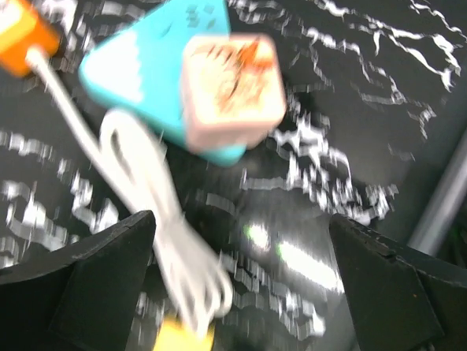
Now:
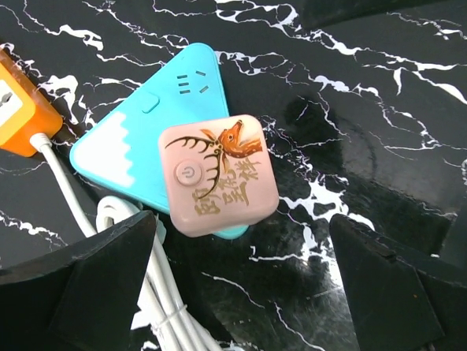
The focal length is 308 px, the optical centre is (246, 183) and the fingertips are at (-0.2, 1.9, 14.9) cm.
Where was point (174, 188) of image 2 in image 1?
[197, 91]
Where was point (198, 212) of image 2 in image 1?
[217, 114]
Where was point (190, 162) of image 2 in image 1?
[212, 72]
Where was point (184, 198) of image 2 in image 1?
[206, 101]
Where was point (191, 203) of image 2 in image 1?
[211, 106]
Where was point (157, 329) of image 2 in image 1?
[159, 234]
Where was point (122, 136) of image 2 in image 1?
[134, 54]
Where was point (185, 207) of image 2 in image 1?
[206, 108]
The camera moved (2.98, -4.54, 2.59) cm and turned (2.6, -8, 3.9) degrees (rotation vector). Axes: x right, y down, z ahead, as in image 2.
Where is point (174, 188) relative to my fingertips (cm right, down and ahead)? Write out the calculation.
Match in image 1: (197, 91)
Lens distortion: small
Without the rotation = (197, 91) rotated by (-2.6, 8, -3.9) degrees = (235, 109)
Shift in y = 109 - 188 = -79 px
Pixels from centre = 109 - 183 = -74 px
Depth = (focal length × move down - pixels from centre × move ahead) / shift = (308 × (-4.54) - (-74) × 2.59) / (-79) = (-1398.32 - (-191.66)) / (-79) = -1206.66 / (-79) = 15.3 cm
Right of the camera = (x - centre x) × depth / focal length = (174 - 246) × 15.3 / 308 = -3.6 cm
Down from the camera = (y - centre y) × depth / focal length = (188 - 183) × 15.3 / 308 = 0.2 cm
From the fingertips = (right, down, depth) - fingertips = (-3.6, 0.2, 15.3) - (-0.2, 1.9, 14.9) = (-3.4, -1.7, 0.4) cm
Between the fingers? no
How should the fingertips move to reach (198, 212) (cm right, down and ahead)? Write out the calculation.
Match in image 1: (217, 114)
Lens distortion: small
Without the rotation = (217, 114) rotated by (-2.6, 8, -3.9) degrees = (256, 129)
Shift in y = 129 - 212 = -83 px
Pixels from centre = 129 - 183 = -54 px
Depth = (focal length × move down - pixels from centre × move ahead) / shift = (308 × (-4.54) - (-54) × 2.59) / (-83) = (-1398.32 - (-139.86)) / (-83) = -1258.46 / (-83) = 15.2 cm
Right of the camera = (x - centre x) × depth / focal length = (198 - 246) × 15.2 / 308 = -2.4 cm
Down from the camera = (y - centre y) × depth / focal length = (212 - 183) × 15.2 / 308 = 1.4 cm
From the fingertips = (right, down, depth) - fingertips = (-2.4, 1.4, 15.2) - (-0.2, 1.9, 14.9) = (-2.2, -0.5, 0.3) cm
Between the fingers? maybe
